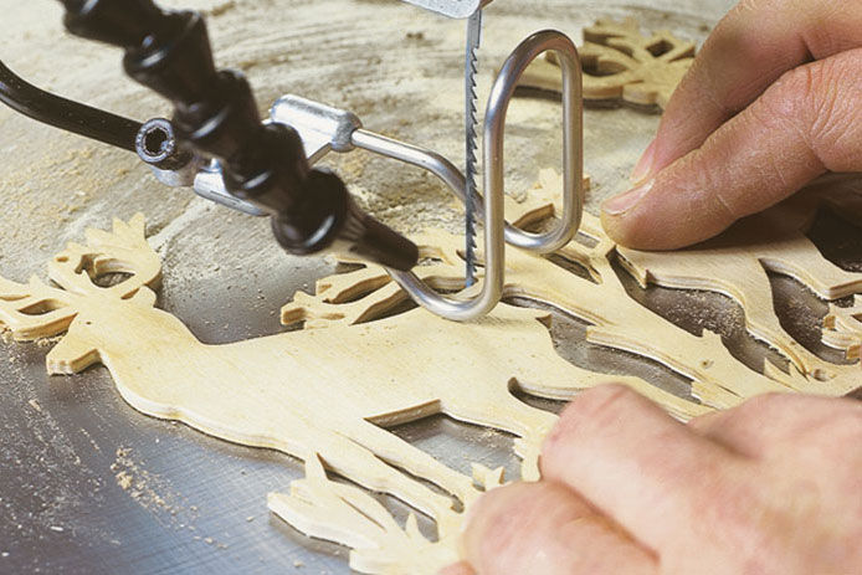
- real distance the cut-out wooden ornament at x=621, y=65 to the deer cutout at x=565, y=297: 4.4 inches
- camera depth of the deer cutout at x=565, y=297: 13.8 inches
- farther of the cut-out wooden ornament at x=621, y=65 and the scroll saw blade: The cut-out wooden ornament
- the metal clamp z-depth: 12.9 inches
